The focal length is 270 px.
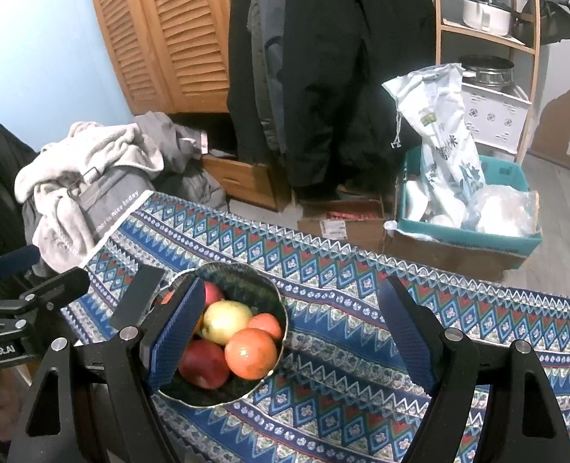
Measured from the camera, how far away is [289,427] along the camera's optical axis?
0.269m

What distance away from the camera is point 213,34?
0.583m

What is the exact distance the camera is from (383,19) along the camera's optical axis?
394 millimetres

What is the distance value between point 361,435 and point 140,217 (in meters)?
0.619

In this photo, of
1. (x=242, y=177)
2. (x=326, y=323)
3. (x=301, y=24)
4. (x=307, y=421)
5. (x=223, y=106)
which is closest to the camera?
(x=307, y=421)

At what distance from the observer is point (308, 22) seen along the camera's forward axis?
0.406m

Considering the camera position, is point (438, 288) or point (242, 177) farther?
point (242, 177)

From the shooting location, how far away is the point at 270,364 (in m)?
0.287

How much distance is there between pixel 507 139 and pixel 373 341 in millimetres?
648

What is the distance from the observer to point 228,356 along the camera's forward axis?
0.946 ft

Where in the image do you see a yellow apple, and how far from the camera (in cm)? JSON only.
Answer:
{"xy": [226, 321], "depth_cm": 35.1}

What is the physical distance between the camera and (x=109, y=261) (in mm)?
529

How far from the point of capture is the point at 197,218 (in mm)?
561

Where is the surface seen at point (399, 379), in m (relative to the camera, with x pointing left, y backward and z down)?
(-0.154, -0.303, 0.207)

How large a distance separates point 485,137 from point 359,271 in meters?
0.553

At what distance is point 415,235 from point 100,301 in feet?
2.240

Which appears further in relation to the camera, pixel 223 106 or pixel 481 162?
pixel 223 106

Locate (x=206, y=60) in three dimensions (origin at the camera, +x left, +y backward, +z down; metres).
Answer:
(0.244, -0.666, -0.515)

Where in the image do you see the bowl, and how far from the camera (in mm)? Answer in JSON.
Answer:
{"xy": [256, 277], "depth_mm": 421}
